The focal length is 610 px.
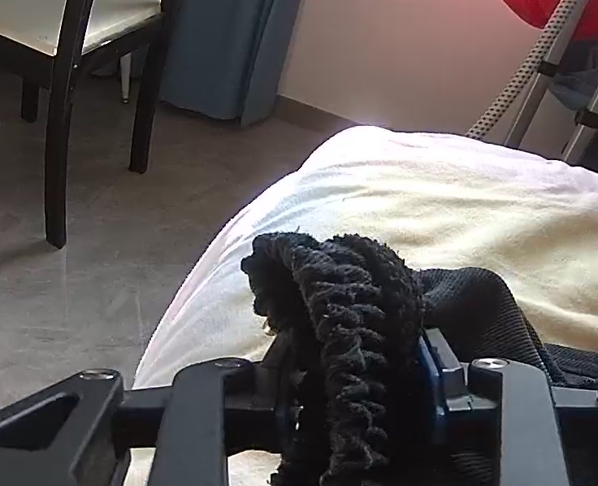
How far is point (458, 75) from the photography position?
1544 mm

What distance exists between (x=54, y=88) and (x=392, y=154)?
76.6cm

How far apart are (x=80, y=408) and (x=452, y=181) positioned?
32.1 centimetres

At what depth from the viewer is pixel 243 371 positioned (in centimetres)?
10.6

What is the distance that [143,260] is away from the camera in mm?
1223

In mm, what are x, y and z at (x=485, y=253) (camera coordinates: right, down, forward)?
(98, 6, 311)

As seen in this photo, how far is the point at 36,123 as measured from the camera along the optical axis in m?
1.48

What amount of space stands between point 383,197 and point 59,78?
2.586 feet

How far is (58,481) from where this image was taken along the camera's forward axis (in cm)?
6.8

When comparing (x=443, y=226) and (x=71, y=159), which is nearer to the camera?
(x=443, y=226)

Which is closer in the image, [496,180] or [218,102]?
[496,180]

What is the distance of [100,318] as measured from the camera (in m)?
1.08

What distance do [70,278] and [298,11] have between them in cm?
94.5

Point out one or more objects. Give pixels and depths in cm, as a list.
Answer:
- bed (559, 242): 33.2 cm

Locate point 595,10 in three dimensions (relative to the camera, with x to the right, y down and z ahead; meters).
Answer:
(0.557, -0.437, 0.997)

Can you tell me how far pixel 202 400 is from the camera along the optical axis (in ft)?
0.30

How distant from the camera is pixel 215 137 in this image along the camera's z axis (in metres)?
1.63

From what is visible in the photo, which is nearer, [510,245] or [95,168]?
[510,245]
